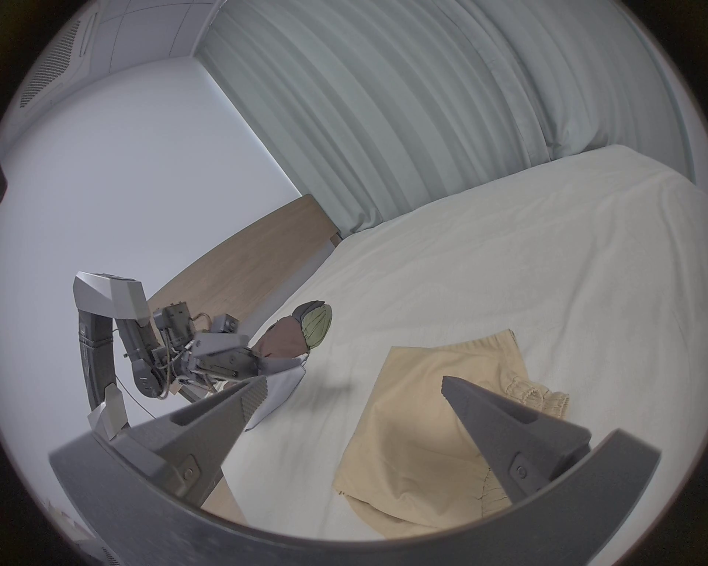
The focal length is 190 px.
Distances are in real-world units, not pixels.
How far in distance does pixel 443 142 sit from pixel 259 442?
4.640 feet

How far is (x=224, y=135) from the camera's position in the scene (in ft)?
3.34

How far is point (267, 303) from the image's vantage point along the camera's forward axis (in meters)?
1.03

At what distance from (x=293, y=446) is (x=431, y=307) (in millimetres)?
392

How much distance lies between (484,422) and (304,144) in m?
1.54

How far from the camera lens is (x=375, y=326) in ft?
1.49

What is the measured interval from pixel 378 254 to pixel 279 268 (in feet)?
2.09

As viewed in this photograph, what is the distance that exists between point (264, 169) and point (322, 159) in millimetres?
466

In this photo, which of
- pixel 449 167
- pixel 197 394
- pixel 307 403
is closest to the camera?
pixel 307 403

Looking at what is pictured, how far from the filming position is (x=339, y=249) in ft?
4.36

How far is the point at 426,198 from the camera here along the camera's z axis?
1.10m

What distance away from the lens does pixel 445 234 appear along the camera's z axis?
62.8 centimetres

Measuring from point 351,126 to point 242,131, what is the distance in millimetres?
910

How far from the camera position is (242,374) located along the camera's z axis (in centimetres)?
22.7

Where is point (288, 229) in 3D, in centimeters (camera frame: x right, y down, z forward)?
(-43.6, -36.3, 122.7)

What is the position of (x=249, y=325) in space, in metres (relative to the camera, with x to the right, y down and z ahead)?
(-0.552, 0.222, 0.939)

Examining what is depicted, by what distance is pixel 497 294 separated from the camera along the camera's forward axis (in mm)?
303

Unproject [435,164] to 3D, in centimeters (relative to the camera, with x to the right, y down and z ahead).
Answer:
(46.3, -67.1, 91.8)

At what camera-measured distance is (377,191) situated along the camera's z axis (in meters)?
1.21

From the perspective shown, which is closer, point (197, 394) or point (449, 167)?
point (197, 394)

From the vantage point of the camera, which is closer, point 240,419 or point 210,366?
point 240,419

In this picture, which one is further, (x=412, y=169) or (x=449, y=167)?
(x=412, y=169)

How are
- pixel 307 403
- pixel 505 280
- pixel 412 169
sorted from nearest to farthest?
pixel 505 280 → pixel 307 403 → pixel 412 169
